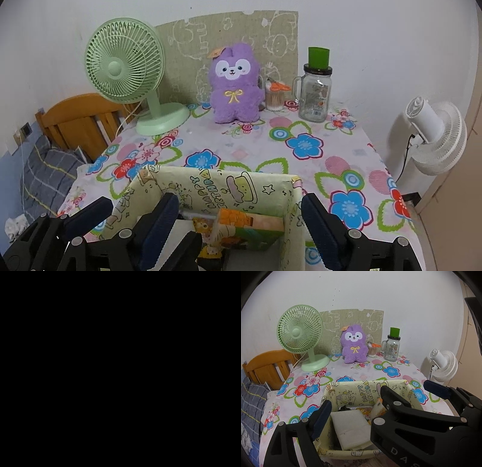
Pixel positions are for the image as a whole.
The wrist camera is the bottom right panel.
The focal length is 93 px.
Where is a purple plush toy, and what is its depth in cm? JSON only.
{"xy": [354, 345], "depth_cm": 45.4}
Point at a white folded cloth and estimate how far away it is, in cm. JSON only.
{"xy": [349, 426], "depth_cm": 15.4}
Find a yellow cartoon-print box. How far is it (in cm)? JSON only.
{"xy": [361, 390], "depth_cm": 22.1}
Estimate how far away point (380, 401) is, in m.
0.19
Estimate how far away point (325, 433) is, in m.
0.14
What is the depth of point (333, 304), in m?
0.40
